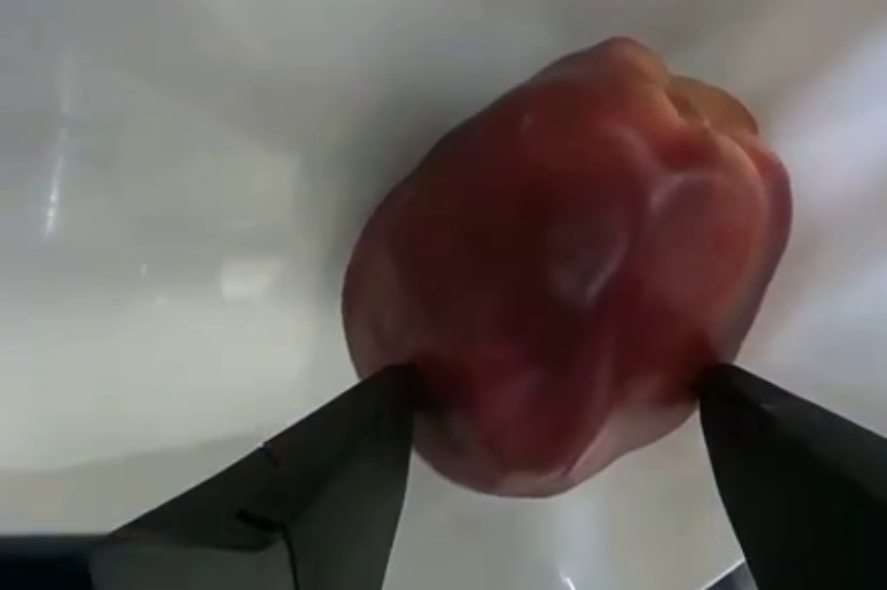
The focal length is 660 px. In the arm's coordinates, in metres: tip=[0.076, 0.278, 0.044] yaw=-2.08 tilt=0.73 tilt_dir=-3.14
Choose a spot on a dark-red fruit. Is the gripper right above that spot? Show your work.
Dark-red fruit: at (564, 271)
Going straight down, the gripper lands at: (572, 403)
Error right in the picture ≈ 0.002 m
Error up in the picture ≈ 0.024 m
Picture right, in the arm's axes = (cos(yaw), sin(yaw)) = (cos(-2.08), sin(-2.08)) = (-0.487, -0.873)
Picture up, in the arm's axes = (-sin(yaw), cos(yaw)) = (0.873, -0.487)
Move = error right · picture right + error up · picture up = 0.002 · (-0.487, -0.873) + 0.024 · (0.873, -0.487) = (0.020, -0.013) m
New position = tip + move = (0.076, 0.278) + (0.020, -0.013) = (0.096, 0.265) m
Distance to move = √(0.020² + (-0.013)²) = 0.024 m
Lined up (within 0.02 m)? 0.024 ≥ 0.02, so no
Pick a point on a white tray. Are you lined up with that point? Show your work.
White tray: at (106, 188)
Going straight down, the gripper lands at: (572, 403)
Error right in the picture ≈ -0.056 m
Error up in the picture ≈ 0.028 m
Picture right, in the arm's axes = (cos(yaw), sin(yaw)) = (cos(-2.08), sin(-2.08)) = (-0.487, -0.873)
Picture up, in the arm's axes = (-sin(yaw), cos(yaw)) = (0.873, -0.487)
Move = error right · picture right + error up · picture up = -0.056 · (-0.487, -0.873) + 0.028 · (0.873, -0.487) = (0.052, 0.035) m
New position = tip + move = (0.076, 0.278) + (0.052, 0.035) = (0.128, 0.313) m
Distance to move = √(0.052² + 0.035²) = 0.063 m
Lined up (within 0.02 m)? 0.063 ≥ 0.02, so no
